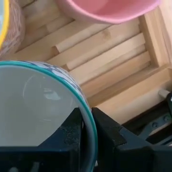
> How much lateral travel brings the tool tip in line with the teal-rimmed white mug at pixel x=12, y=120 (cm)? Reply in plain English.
About 6.0 centimeters left.
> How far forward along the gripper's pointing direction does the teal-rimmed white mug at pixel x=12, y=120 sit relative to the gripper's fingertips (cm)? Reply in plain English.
Around 1.4 centimeters to go.
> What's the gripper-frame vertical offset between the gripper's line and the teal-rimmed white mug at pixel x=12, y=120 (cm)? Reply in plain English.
Moving 1.4 centimeters down aligns it.
